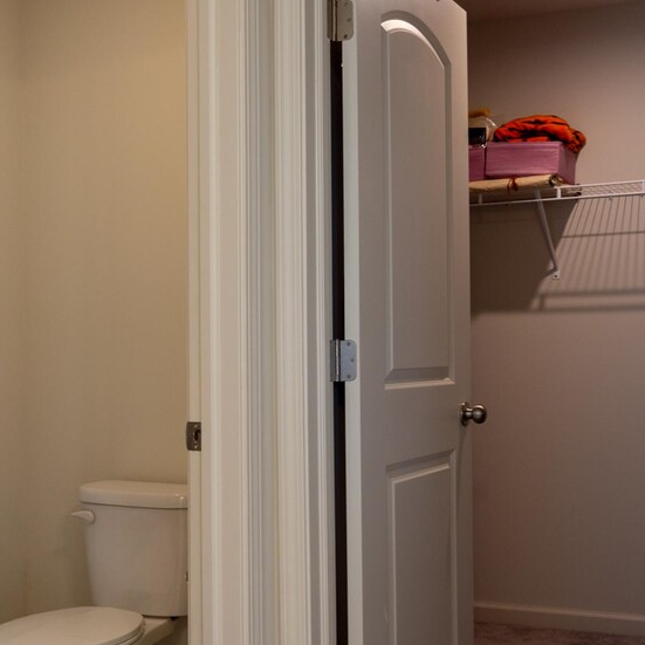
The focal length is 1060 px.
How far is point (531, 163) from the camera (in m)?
3.94
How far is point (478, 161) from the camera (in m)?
4.03
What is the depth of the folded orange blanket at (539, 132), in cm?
396.1
